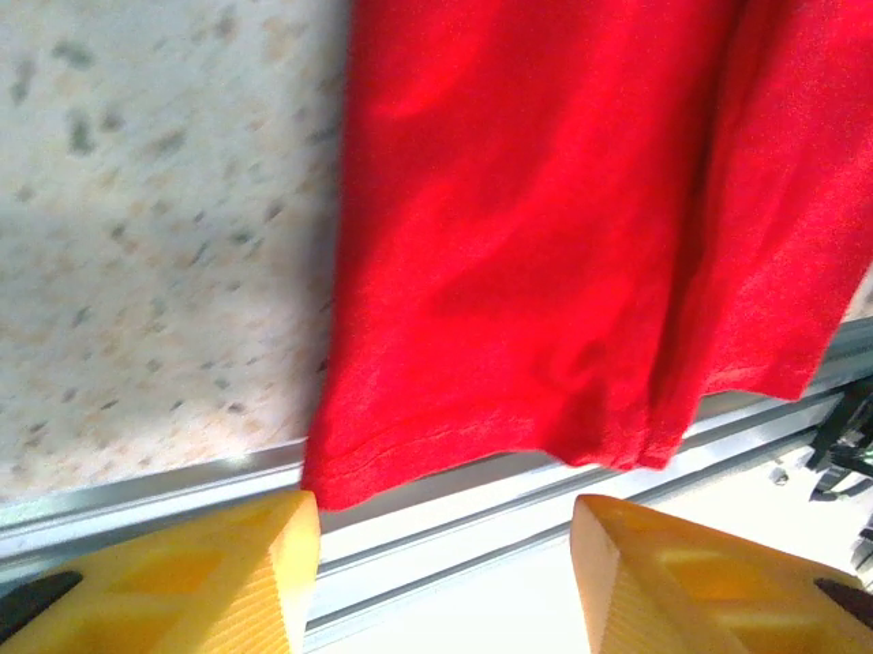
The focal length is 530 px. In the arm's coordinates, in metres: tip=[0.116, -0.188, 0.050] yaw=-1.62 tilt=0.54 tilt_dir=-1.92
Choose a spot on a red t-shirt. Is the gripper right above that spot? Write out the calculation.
Red t-shirt: pixel (546, 232)
Where the gripper would land: (369, 406)
Offset right in the image ≈ 0.046 m
Offset up in the image ≈ 0.029 m
Image right, in the arm's axes = (cos(yaw), sin(yaw)) = (cos(-1.62), sin(-1.62)) = (-0.049, -0.999)
Image up, in the arm's axes = (-sin(yaw), cos(yaw)) = (0.999, -0.049)
Move = offset right × image right + offset up × image up = 0.046 × (-0.049, -0.999) + 0.029 × (0.999, -0.049) = (0.027, -0.047) m
New position = tip + move = (0.116, -0.188) + (0.027, -0.047) = (0.143, -0.235) m
Distance to move = √(0.027² + (-0.047)²) = 0.054 m
Lined up (within 0.02 m)? 0.054 ≥ 0.02, so no
